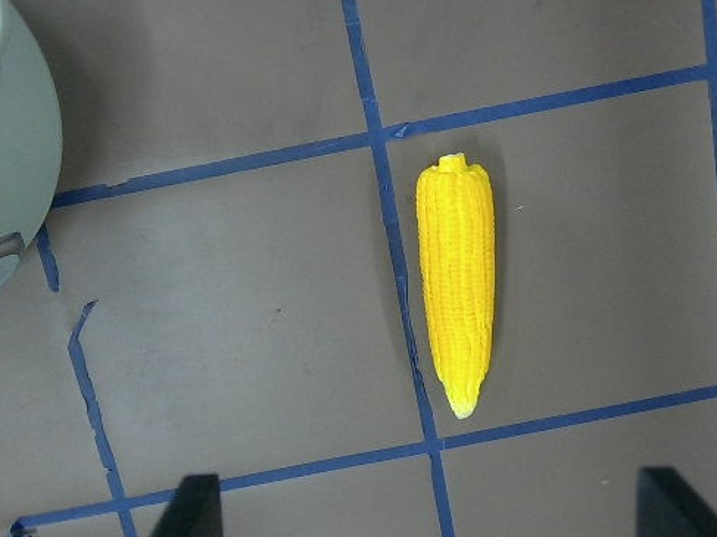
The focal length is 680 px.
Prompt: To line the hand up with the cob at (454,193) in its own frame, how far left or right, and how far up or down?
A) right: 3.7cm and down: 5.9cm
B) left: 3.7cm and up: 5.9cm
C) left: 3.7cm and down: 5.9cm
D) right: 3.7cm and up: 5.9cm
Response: D) right: 3.7cm and up: 5.9cm

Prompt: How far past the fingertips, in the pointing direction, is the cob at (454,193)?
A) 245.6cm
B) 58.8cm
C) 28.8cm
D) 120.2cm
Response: C) 28.8cm

